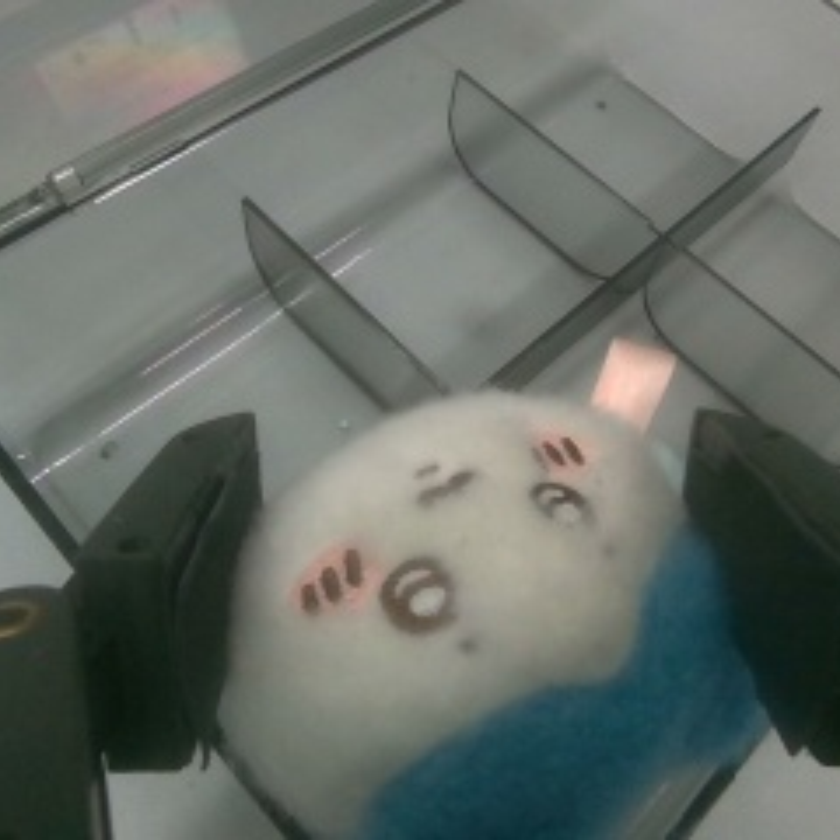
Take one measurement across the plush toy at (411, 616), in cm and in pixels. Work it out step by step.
Actual size ≈ 5.0 cm
Opposite edges: (236, 616), (726, 616)
Apparent size = 726 - 236 = 490 px
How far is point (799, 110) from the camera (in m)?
0.178
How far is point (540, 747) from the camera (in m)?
0.066
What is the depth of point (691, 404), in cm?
16.3
